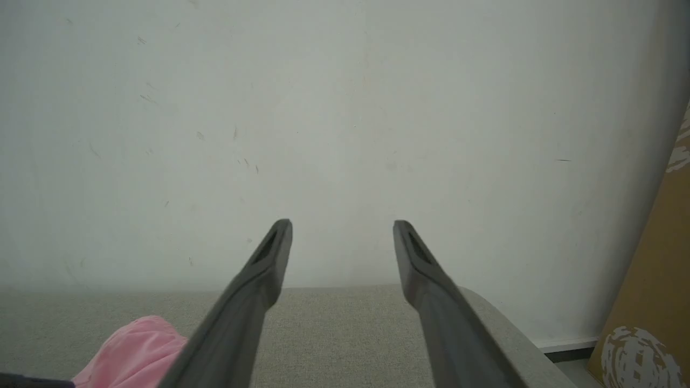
Input: Is point (x=487, y=295) in front of point (x=422, y=146), as seen from the camera? Reply YES or NO.
Output: NO.
Input: Camera distance of point (x=283, y=344)? Report lengths in millimeters.
Output: Looks like 334 millimeters.
Input: Relative to point (x=423, y=302), how far back does point (x=226, y=25) sit? Report lengths in millimeters.
Output: About 374 millimeters further away.
Input: What's the depth of point (x=103, y=15) in this frame? Report lengths in millimeters.
Output: 429 millimeters.
Input: What depth would a depth sensor at the camera report for point (x=324, y=367)? Report lengths in millimeters.
Output: Estimated at 303 millimeters.
Input: Give the 3D distance separating point (x=487, y=295) and point (x=226, y=25). Report lengths in millimeters.
Output: About 817 millimeters.
Input: Report the point-to-point distance between point (x=324, y=367) and point (x=423, y=302). Report lengths in millimeters.
Output: Best guess: 286 millimeters.
Input: Please estimate how far point (x=283, y=344) lies from point (x=422, y=146). Report lengths in millimeters.
Output: Estimated: 427 millimeters.
